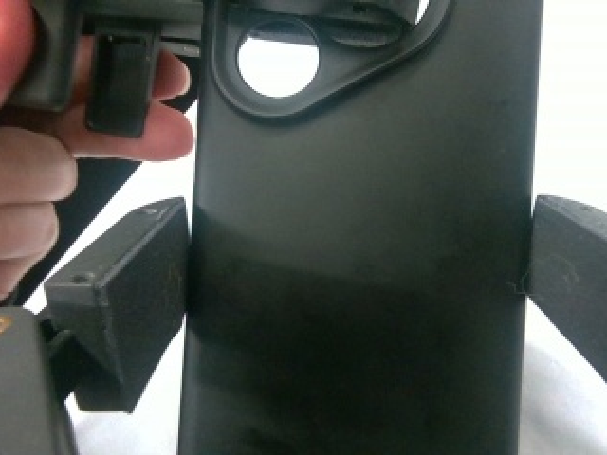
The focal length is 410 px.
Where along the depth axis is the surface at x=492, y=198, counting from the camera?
It's 3.3 inches away.
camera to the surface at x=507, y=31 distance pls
Approximately 3.3 inches.
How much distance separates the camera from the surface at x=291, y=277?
The camera is 3.5 inches from the surface at x=291, y=277.
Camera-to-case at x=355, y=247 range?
Estimated at 3.4 inches.
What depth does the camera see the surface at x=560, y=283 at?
That's 3.1 inches.
